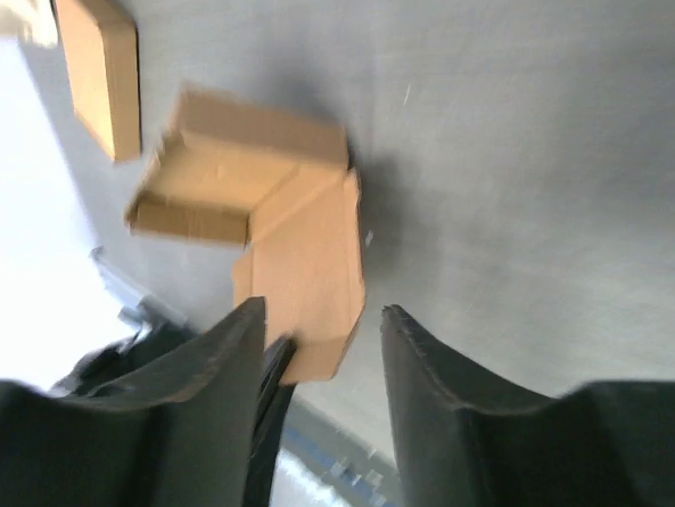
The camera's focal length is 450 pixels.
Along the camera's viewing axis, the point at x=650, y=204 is 15 centimetres out.
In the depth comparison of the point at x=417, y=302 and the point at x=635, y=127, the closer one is the point at x=635, y=127.
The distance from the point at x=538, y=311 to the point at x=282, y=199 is 16 centimetres.
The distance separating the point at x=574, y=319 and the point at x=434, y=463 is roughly 13 centimetres.
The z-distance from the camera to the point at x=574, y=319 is 18 centimetres.
